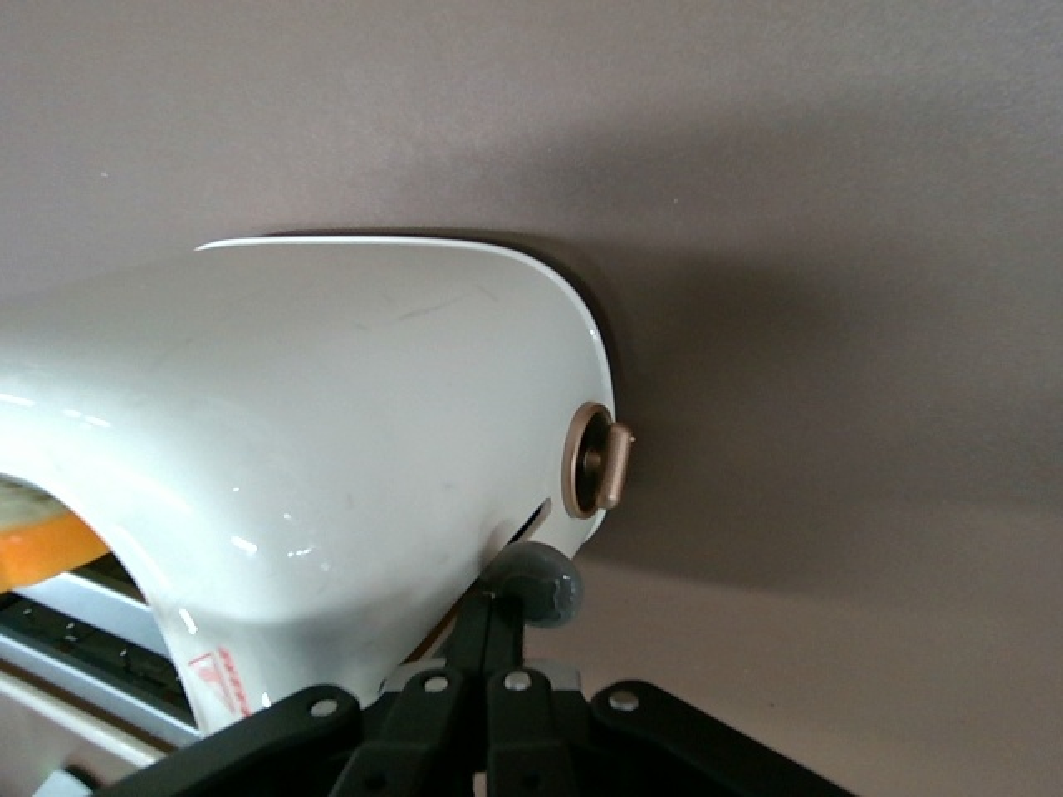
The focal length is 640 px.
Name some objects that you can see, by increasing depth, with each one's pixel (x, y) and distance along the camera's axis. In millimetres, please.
1. white glossy plastic appliance: [299, 454]; 130 mm
2. silver metal rail: [112, 606]; 162 mm
3. silver metal rail: [158, 719]; 178 mm

